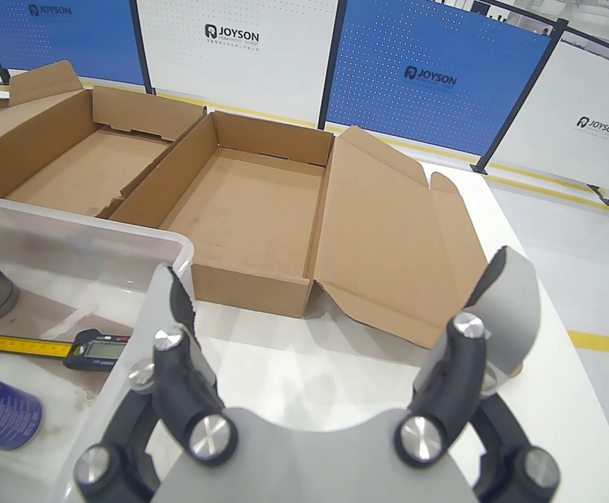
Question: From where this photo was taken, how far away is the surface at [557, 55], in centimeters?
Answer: 169.2

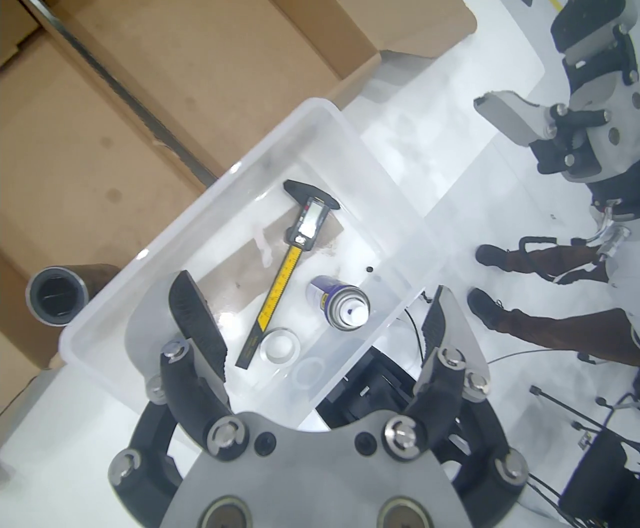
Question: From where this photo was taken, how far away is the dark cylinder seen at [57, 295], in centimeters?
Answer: 19.5

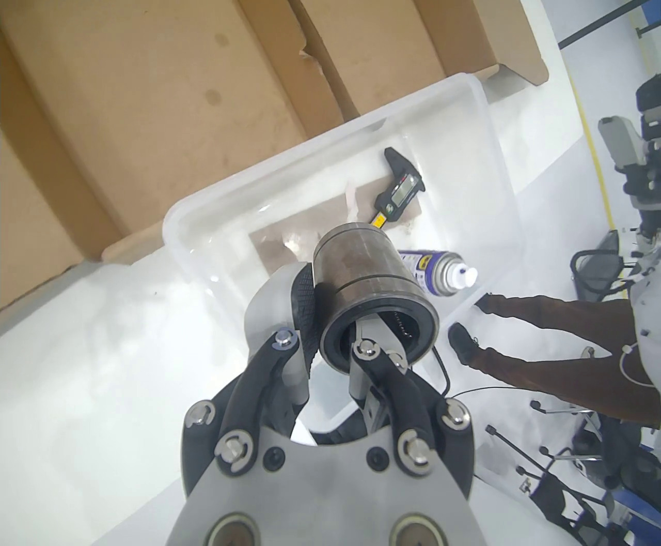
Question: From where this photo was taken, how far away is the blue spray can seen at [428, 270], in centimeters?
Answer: 22.7

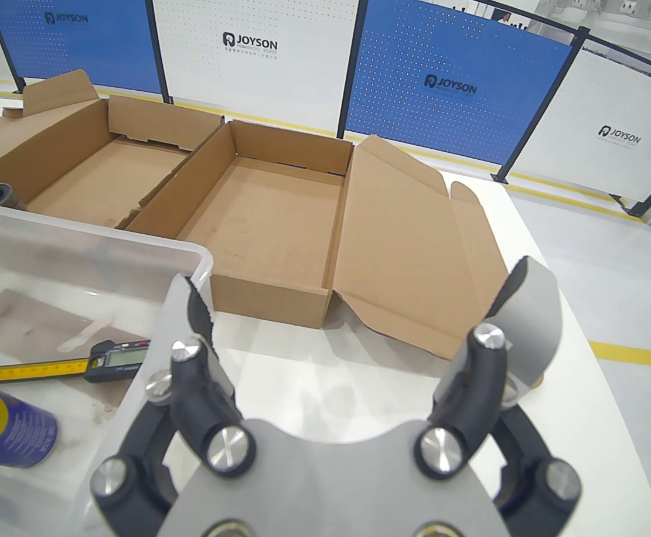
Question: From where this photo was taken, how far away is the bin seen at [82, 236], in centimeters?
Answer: 23.9

